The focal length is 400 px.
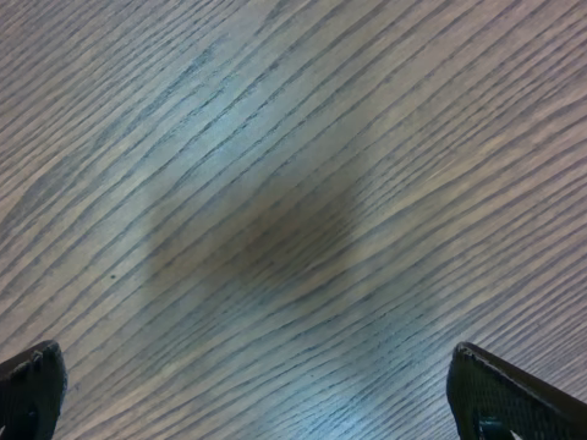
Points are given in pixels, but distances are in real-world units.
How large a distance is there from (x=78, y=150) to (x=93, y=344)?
10.2 centimetres

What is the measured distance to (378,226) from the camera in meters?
0.210

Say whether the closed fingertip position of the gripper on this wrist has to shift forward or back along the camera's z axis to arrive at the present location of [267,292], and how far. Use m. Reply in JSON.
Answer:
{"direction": "forward", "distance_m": 0.114}

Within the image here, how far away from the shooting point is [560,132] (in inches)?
8.39

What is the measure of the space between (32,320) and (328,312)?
0.158 meters

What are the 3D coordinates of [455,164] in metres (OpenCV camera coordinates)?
(0.082, -0.028, 0.210)

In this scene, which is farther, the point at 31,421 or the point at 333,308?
the point at 333,308

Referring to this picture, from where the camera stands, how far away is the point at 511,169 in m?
0.213

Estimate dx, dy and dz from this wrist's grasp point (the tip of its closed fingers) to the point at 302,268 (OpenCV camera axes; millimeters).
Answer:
(14, -9, 114)

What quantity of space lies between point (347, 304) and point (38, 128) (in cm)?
18.3

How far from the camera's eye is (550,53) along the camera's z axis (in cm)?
20.8

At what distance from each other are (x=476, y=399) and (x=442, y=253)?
13.4 cm

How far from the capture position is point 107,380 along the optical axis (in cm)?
20.6

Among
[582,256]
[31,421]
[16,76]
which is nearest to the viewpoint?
[31,421]

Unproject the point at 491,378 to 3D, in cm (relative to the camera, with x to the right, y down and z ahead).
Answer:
(3.9, 3.1, 8.2)

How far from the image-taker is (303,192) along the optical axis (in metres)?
0.204

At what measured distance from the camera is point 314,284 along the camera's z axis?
0.210m

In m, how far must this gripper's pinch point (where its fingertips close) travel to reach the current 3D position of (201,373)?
0.132

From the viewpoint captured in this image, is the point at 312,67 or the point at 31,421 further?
the point at 312,67

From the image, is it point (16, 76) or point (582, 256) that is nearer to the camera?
point (16, 76)

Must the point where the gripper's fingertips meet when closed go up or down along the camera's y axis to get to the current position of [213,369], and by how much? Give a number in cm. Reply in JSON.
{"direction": "down", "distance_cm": 4.6}

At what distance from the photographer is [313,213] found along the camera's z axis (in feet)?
0.674

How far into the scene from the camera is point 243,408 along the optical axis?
215mm

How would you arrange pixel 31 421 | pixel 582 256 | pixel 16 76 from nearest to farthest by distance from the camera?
pixel 31 421 → pixel 16 76 → pixel 582 256

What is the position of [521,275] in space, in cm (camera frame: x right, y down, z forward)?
(11.9, 2.9, 22.0)

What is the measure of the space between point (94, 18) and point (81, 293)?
13.9 cm

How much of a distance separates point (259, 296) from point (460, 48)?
160 mm
